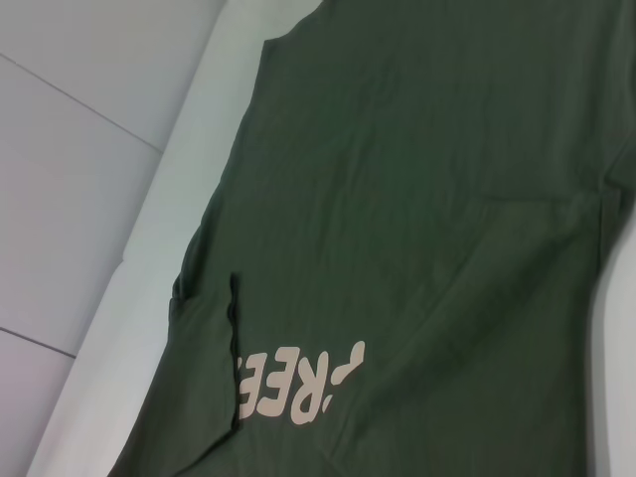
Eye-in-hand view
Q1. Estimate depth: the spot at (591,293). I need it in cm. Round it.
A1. 28

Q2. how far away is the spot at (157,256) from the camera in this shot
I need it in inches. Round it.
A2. 33

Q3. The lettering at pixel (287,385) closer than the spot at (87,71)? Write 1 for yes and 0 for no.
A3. 1

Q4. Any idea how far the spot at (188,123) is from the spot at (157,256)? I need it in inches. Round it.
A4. 12

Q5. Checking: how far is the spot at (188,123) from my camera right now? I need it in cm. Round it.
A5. 104

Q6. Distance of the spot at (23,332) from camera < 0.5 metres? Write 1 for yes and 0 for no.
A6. 0

